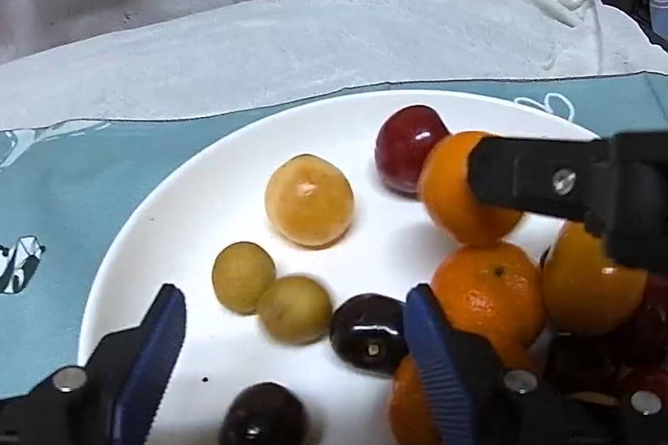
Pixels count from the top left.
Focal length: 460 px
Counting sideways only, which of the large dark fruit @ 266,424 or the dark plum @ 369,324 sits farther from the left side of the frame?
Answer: the dark plum
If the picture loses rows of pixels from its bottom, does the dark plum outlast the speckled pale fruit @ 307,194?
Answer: no
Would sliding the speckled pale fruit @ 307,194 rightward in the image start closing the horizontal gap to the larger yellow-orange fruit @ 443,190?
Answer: yes
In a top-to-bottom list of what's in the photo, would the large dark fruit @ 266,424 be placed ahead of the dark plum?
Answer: no
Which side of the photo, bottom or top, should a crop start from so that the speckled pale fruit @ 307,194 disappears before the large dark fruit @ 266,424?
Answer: top
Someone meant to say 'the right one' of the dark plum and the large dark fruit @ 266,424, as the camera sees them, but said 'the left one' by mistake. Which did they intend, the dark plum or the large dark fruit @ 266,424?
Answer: the dark plum
